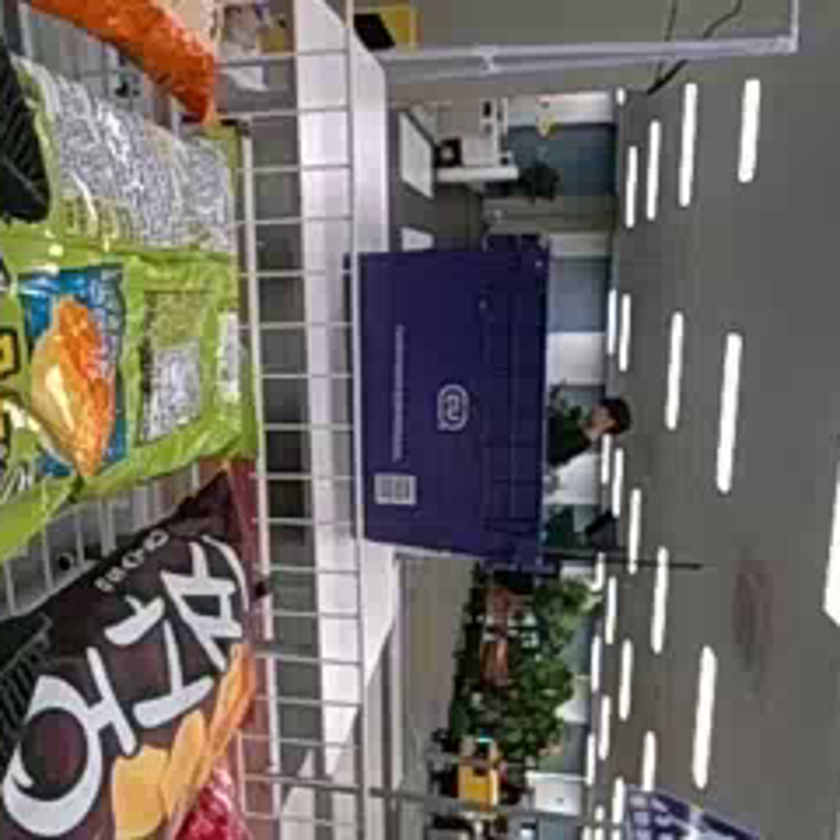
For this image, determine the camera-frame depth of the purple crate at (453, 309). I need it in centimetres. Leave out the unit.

120.1

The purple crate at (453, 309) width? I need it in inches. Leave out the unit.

11.5

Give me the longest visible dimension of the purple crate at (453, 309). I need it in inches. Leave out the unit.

19.3

